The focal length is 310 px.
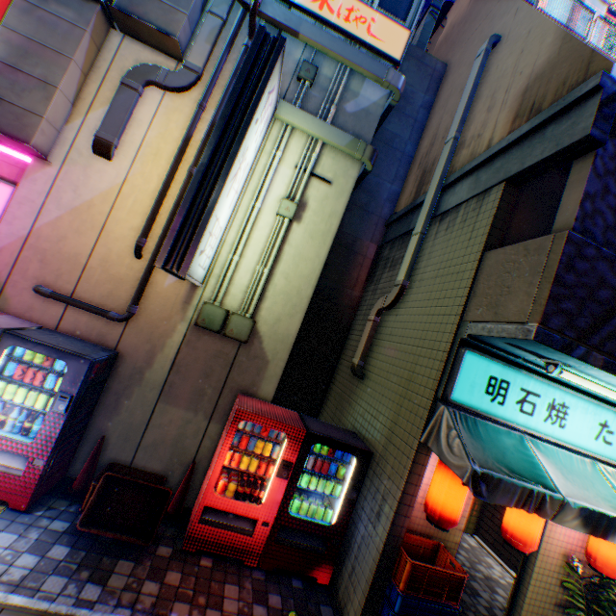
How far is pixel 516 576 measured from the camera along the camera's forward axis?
17.4 ft

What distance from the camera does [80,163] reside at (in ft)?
16.5

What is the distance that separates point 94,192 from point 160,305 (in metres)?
2.12

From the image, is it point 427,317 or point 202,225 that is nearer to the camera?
point 202,225

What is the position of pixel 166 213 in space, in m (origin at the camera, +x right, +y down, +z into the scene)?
(-2.41, -1.62, 5.25)

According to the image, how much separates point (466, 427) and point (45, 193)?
7133mm

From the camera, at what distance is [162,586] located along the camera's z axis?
3.71 m

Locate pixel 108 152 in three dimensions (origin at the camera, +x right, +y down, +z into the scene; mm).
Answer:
(-3240, -2521, 4996)

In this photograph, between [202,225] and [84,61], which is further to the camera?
[84,61]

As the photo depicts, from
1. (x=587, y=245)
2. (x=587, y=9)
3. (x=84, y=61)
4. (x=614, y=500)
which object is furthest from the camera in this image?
(x=587, y=9)

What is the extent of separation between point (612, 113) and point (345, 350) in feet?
20.7

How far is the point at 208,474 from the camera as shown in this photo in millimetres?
4836

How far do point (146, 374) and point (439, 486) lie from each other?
4767mm

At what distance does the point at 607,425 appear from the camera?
452 cm

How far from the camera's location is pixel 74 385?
410 centimetres

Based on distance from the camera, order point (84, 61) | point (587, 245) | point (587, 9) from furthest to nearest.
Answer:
point (587, 9) → point (84, 61) → point (587, 245)

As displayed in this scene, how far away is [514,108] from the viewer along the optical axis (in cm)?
495

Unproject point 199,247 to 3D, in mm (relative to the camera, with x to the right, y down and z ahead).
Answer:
(-1374, -763, 3908)

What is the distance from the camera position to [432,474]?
4.82 m

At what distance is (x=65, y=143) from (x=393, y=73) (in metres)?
5.77

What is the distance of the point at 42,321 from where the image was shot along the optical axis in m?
4.87

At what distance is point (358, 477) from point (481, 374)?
2424 mm

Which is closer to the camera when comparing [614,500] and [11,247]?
[614,500]
